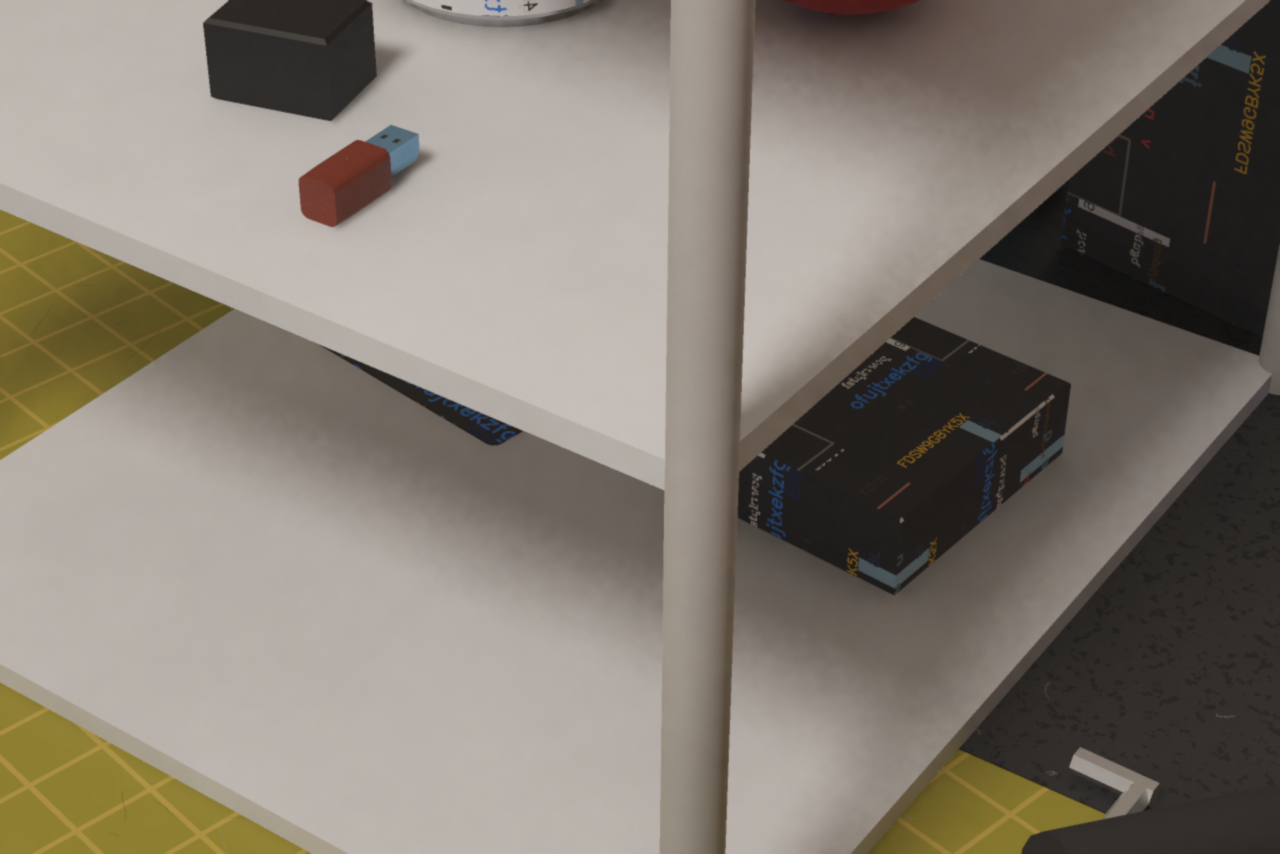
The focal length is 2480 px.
Q1. Quick check: how far is the spot at pixel (29, 605) from the box at (906, 455) in millimeters?
A1. About 251 mm.

Q2. Check whether the block at (291, 54) lies at a greater depth than the box at (906, 455).
A2. No.

Q3. What's the camera depth reading for the plug at (356, 175) in millimeters?
A3. About 550 mm.

Q4. Tell me if the spot at pixel (281, 444) is nearer to the camera than 310 mm.
A4. No.

Q5. Between the spot at pixel (674, 504) and the spot at pixel (449, 658), what's closest to the camera?
A5. The spot at pixel (674, 504).

Q6. please estimate depth for the spot at pixel (374, 517)
(Unit: millimeters)
A6. About 730 mm.

Q7. How far is the block at (291, 54) to the plug at (356, 175) in millimeters?
A7. About 50 mm.

Q8. For this image, determine the depth of the spot at pixel (29, 605). (Unit: millimeters)
A8. About 696 mm.

